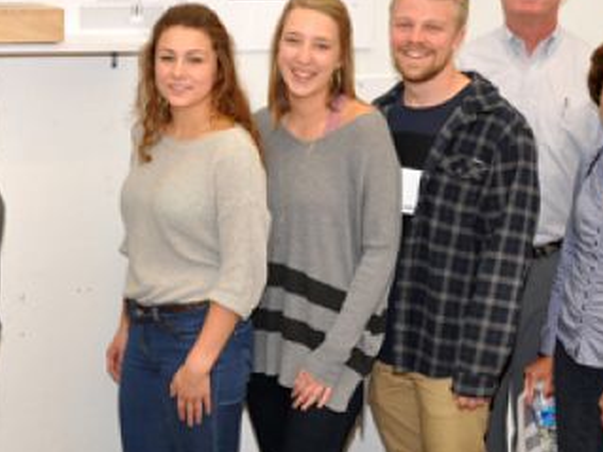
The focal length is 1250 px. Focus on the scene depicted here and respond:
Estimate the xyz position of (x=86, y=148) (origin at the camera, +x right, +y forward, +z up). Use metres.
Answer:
(-0.58, 3.32, 0.21)

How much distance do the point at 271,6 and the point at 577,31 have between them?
105 centimetres

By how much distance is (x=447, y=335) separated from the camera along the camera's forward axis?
9.72 ft

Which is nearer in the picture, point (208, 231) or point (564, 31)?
point (208, 231)

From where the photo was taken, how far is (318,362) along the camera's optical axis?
9.39 feet

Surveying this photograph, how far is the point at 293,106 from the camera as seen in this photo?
9.64 ft

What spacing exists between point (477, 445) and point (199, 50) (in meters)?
1.17

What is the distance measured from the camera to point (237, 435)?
2.90 metres

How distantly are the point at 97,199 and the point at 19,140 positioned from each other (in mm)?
269

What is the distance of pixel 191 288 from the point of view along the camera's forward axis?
278 centimetres

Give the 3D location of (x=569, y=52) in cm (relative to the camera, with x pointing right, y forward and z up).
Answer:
(71, 339, 46)

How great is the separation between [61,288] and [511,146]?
1.27 meters

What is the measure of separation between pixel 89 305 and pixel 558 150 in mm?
1322

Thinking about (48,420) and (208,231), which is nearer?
(208,231)

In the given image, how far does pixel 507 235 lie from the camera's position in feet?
9.51

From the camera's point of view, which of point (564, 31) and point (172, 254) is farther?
point (564, 31)

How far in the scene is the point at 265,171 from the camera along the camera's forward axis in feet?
9.52

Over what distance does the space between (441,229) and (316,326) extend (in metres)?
0.37

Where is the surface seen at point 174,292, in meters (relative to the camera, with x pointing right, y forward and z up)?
(-0.28, 2.78, -0.15)

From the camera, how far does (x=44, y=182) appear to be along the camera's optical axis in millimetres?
3287

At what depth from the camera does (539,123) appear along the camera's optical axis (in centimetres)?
331
